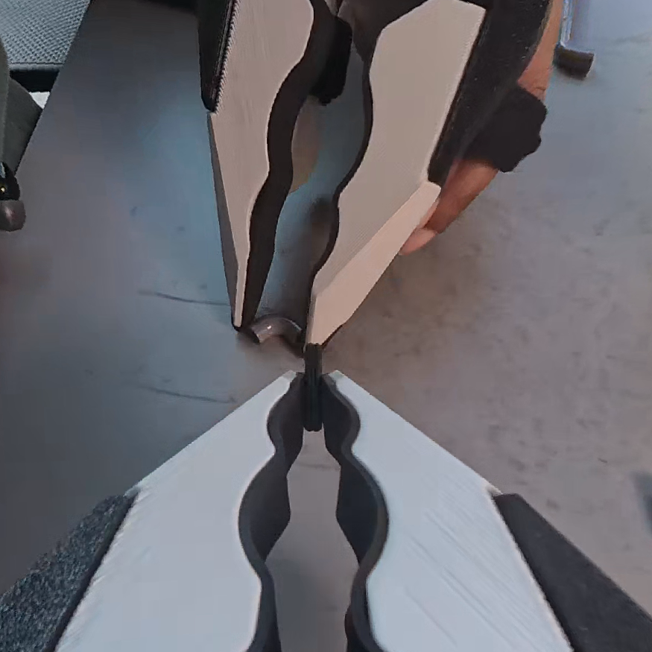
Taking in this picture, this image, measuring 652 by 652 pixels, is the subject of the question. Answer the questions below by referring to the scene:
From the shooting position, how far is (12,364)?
8.00 inches

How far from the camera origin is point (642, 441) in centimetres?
18.2

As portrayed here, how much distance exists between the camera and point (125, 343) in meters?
0.207

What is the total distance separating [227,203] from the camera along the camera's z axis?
0.191 m

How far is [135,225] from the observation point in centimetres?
23.8

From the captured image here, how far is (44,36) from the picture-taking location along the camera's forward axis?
41.4 centimetres

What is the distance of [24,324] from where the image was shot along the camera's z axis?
212mm

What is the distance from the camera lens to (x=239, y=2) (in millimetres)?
183

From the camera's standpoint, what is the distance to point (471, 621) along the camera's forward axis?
69 millimetres
